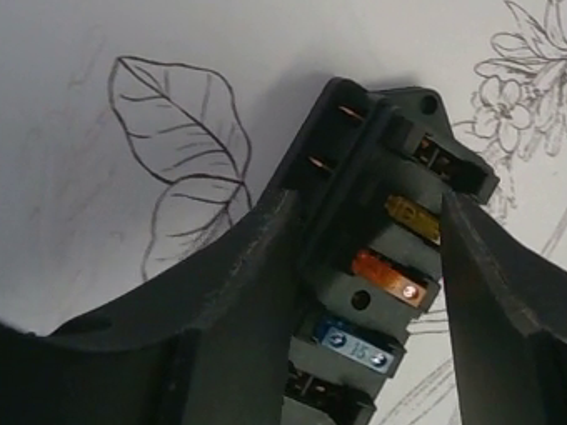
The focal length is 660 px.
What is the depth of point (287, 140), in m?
0.174
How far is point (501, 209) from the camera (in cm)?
20.4
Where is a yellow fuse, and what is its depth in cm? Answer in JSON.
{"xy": [414, 215], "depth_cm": 15.2}
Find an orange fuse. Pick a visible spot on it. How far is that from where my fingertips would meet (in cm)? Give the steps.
Where the fingertips would meet: at (348, 204), depth ≈ 15.0 cm
Orange fuse: at (389, 279), depth ≈ 15.0 cm
Ahead = object depth - fingertip depth = 15.0 - 15.0 = 0.0 cm
Right of the fingertips ≈ 0.9 cm
Down from the fingertips ≈ 1.7 cm
Straight-line distance = √(ahead² + right² + down²) = √(0.0² + 0.9² + 1.7²) = 1.9 cm
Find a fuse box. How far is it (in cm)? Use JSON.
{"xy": [372, 224], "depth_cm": 15.1}
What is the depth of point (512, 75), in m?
0.201
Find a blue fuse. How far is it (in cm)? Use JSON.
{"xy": [356, 344], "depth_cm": 14.8}
